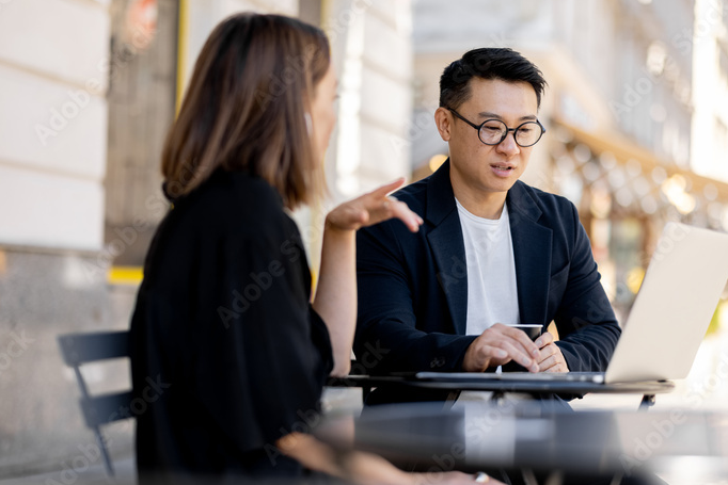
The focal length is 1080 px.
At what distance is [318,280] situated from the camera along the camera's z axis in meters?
2.13

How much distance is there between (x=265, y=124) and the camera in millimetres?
1870

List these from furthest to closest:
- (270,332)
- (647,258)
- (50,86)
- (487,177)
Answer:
(647,258) → (50,86) → (487,177) → (270,332)

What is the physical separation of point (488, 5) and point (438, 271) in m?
15.5

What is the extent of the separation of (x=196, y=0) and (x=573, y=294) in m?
5.04

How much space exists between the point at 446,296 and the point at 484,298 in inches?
5.5

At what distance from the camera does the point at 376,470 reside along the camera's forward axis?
1744 mm

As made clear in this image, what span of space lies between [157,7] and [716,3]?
131ft

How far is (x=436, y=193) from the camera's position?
3.05 meters

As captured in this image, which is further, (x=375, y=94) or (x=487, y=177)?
(x=375, y=94)

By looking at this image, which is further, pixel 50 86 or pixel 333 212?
pixel 50 86

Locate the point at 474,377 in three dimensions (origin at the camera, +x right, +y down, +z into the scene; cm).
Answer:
(24, 29, 234)

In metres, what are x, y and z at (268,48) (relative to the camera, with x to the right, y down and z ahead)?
(-0.17, -0.34, 1.91)

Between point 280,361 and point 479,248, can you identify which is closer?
point 280,361

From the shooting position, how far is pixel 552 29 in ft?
56.6

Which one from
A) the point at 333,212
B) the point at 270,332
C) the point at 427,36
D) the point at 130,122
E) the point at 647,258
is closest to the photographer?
the point at 270,332

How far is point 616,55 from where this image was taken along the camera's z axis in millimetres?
26716

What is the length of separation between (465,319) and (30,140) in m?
3.44

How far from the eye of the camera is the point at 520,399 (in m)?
2.76

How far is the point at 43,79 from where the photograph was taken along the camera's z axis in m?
5.74

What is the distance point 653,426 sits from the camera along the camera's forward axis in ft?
6.94

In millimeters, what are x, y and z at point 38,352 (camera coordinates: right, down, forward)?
(-1614, 546, 5395)

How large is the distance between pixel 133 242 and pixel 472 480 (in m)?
5.50
